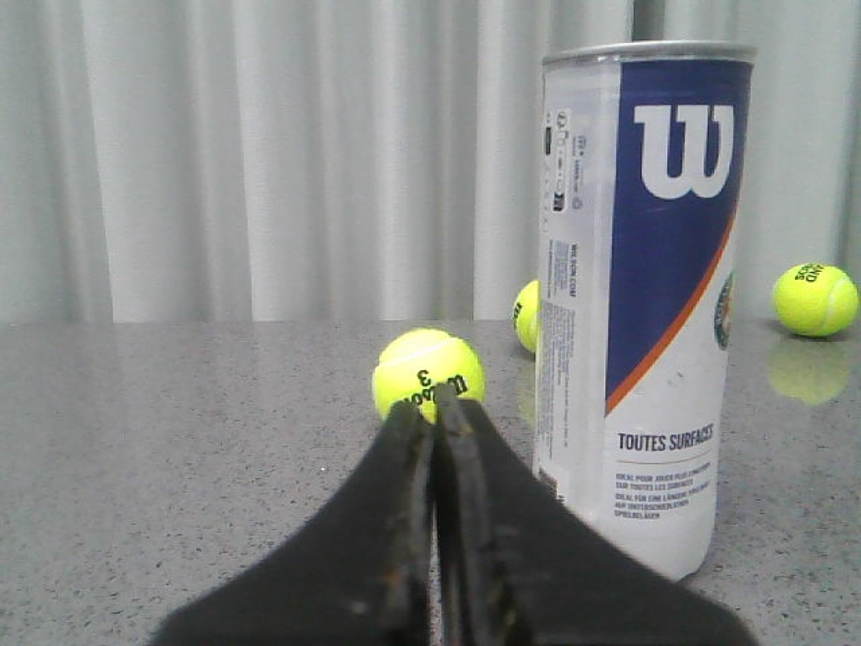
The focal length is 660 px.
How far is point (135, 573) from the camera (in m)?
0.282
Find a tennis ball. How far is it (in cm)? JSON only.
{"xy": [425, 357], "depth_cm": 37.8}
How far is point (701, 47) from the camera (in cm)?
21.5
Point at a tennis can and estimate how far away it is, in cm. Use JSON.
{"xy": [643, 128], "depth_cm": 22.2}
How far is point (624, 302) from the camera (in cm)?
23.7
